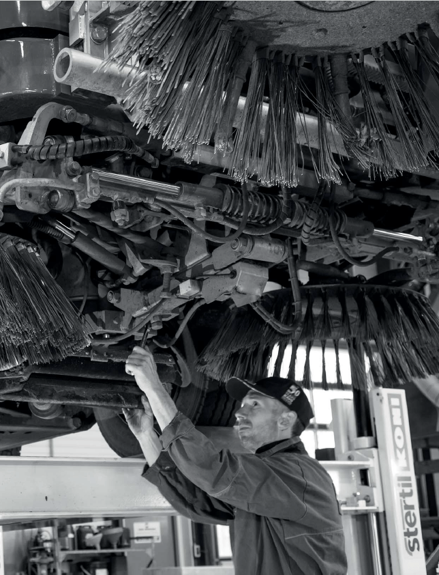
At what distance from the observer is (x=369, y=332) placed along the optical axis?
282 cm

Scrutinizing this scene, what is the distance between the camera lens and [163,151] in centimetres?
214

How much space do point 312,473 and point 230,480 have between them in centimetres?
43

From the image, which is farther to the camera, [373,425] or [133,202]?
[373,425]

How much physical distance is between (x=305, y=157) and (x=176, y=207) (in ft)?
1.49

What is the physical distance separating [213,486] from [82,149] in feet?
3.58

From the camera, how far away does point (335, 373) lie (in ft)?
9.84

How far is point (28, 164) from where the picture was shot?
1.94m

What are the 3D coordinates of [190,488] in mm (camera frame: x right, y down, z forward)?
(-108, 750, 2822)

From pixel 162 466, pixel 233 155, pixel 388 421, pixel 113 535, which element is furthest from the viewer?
pixel 113 535

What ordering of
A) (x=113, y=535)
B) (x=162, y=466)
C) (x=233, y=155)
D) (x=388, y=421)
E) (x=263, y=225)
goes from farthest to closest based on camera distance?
1. (x=113, y=535)
2. (x=388, y=421)
3. (x=162, y=466)
4. (x=263, y=225)
5. (x=233, y=155)

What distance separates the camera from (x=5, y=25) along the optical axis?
1.87 metres

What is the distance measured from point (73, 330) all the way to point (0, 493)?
1.12 meters

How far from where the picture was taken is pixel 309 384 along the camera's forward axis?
305 centimetres

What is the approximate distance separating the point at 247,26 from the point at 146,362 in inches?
47.1

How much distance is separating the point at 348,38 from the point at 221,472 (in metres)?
1.31

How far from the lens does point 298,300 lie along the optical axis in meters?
2.61

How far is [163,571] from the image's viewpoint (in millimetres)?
4746

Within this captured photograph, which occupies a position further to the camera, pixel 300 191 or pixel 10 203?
pixel 300 191

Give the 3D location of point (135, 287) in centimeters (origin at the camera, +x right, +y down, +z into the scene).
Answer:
(-30, 0, 272)

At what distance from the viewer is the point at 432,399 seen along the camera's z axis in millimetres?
5562

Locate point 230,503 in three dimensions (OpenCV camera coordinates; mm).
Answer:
(36, 691, 2420)

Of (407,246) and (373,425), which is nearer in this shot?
(407,246)
